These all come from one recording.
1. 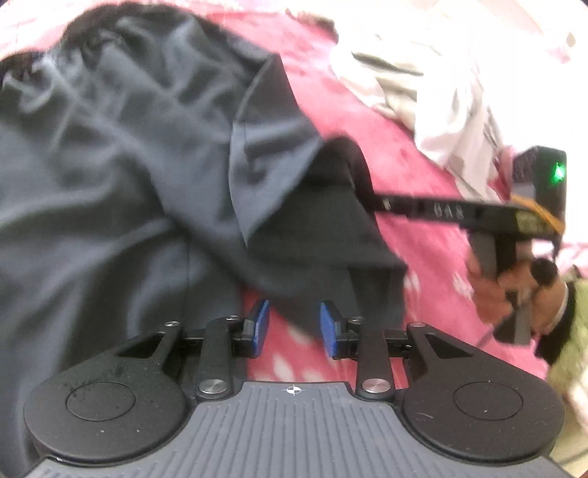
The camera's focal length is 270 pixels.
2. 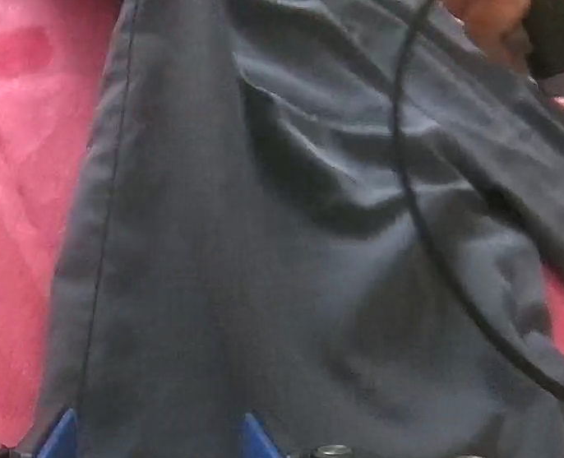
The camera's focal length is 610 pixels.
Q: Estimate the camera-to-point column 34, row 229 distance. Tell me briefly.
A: I'd estimate 21.7 centimetres.
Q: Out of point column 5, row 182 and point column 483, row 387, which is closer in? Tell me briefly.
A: It's point column 5, row 182.
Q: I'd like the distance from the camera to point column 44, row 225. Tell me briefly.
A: That's 22.0 centimetres.
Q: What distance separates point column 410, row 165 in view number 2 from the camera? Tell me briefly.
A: The camera is 34.3 centimetres from point column 410, row 165 in view number 2.
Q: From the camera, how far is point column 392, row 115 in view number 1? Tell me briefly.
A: Depth: 34.2 centimetres.
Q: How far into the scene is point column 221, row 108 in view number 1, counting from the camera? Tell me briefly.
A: About 20.0 centimetres.
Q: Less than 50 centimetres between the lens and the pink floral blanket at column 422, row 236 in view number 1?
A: Yes.
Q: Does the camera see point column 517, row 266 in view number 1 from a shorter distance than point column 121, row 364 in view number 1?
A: No.
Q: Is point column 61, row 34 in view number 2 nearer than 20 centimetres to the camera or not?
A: No.
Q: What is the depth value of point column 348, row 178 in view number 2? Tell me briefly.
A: Its depth is about 31.2 centimetres.
